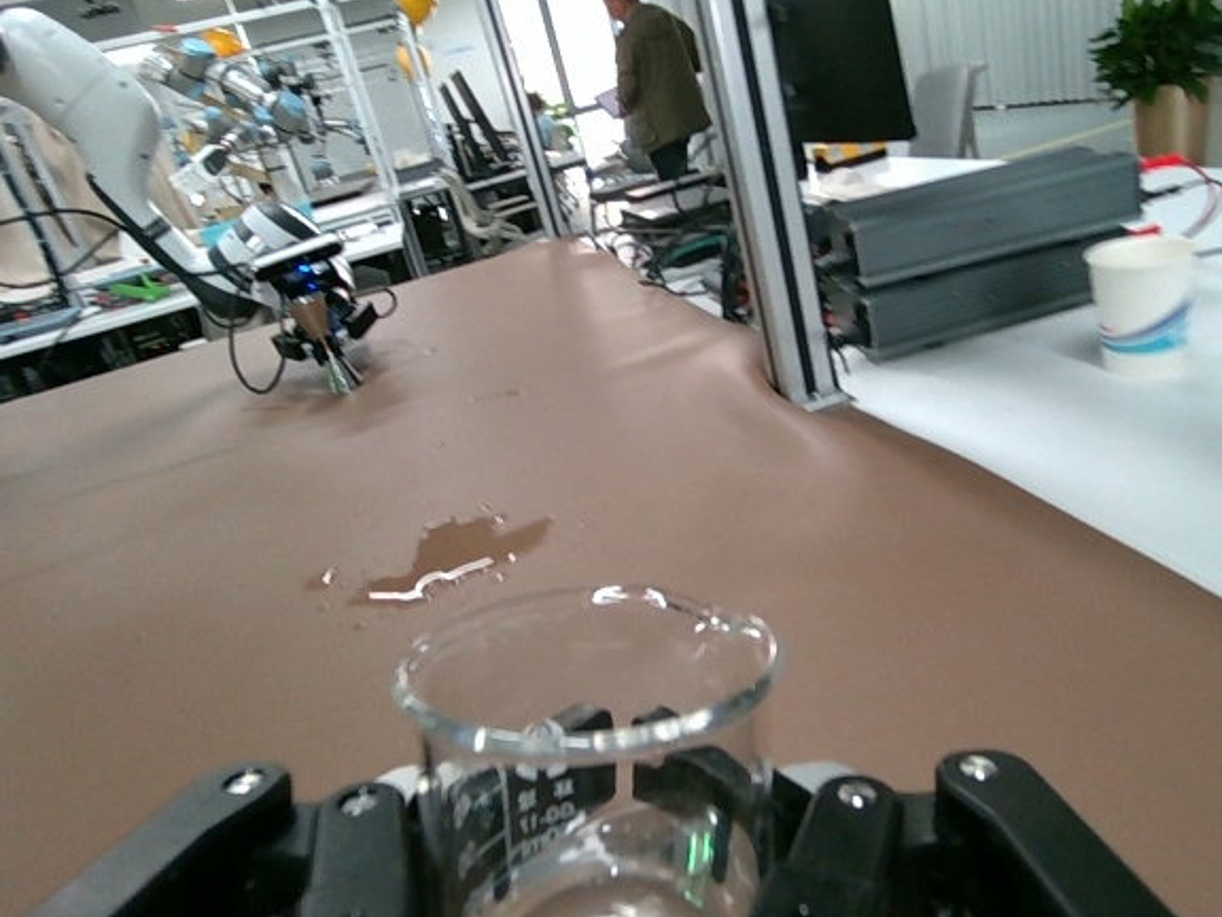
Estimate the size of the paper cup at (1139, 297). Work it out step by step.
True size: about 9.7 cm
Edge pixels: (1139, 238), (1139, 376)
Apparent size = 376 - 238 = 138 px
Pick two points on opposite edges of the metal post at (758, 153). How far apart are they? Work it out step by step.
True size: about 4.4 cm
Edge pixels: (727, 160), (790, 148)
Apparent size = sqrt((790 - 727)^2 + (160 - 148)^2) = 64 px
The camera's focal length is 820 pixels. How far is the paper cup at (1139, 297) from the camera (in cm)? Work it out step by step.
Distance from the camera = focal length * true size / apparent size = 820 * 9.7 / 138 = 57.6 cm
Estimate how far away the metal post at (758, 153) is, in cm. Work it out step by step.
Distance from the camera = focal length * true size / apparent size = 820 * 4.4 / 64 = 56.4 cm
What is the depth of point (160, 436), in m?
1.015
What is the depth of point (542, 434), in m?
0.716
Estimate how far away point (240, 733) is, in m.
0.426
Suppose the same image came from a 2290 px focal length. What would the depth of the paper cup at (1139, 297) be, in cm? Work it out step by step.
Distance from the camera = focal length * true size / apparent size = 2290 * 9.7 / 138 = 161.0 cm
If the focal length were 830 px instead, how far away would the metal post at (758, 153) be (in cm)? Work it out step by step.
Distance from the camera = focal length * true size / apparent size = 830 * 4.4 / 64 = 57.1 cm
